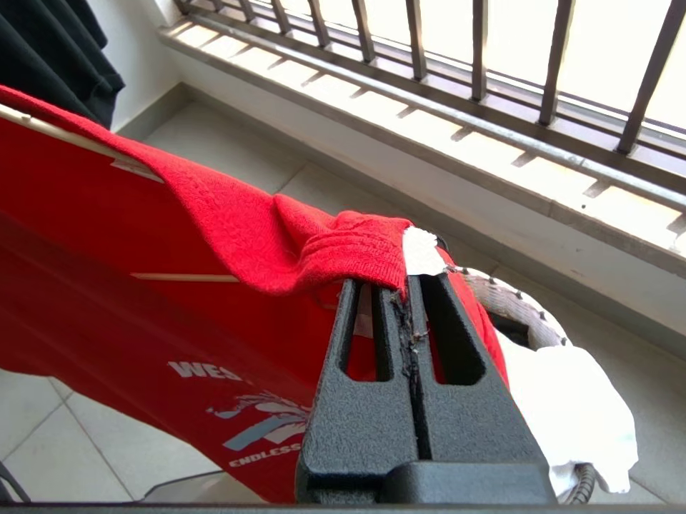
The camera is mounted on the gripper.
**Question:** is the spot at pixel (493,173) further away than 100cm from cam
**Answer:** no

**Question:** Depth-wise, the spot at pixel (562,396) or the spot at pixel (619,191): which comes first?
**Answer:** the spot at pixel (562,396)

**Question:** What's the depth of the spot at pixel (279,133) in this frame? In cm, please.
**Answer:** 131.0cm

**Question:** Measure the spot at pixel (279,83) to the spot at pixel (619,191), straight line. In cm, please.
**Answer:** 74.6cm

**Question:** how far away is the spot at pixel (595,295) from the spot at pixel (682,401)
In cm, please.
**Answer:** 22.6cm

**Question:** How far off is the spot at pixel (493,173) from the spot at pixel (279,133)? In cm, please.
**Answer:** 70.9cm

